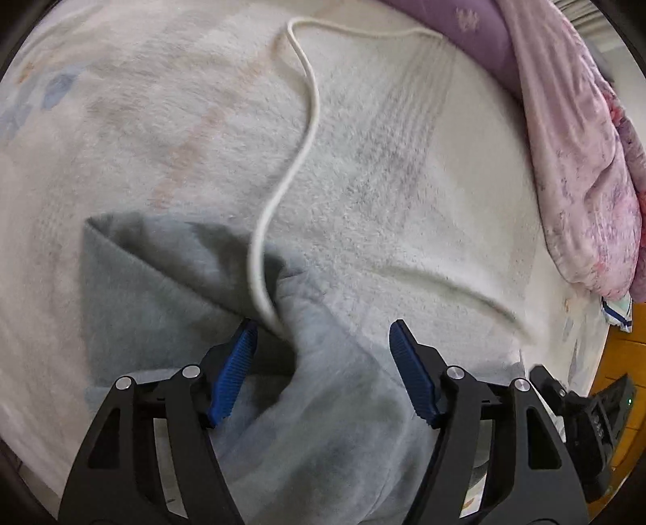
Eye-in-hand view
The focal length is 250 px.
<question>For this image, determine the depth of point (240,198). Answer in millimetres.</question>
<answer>Point (240,198) sits about 144 millimetres away.</answer>
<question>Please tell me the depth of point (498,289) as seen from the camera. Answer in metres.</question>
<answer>It's about 0.214 metres away.</answer>
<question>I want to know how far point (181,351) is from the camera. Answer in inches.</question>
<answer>Roughly 4.8 inches from the viewpoint.</answer>
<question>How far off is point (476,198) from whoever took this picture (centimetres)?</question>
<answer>19.9 centimetres or so.</answer>
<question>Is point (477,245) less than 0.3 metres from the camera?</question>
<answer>yes</answer>
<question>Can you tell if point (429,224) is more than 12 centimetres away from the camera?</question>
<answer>yes</answer>
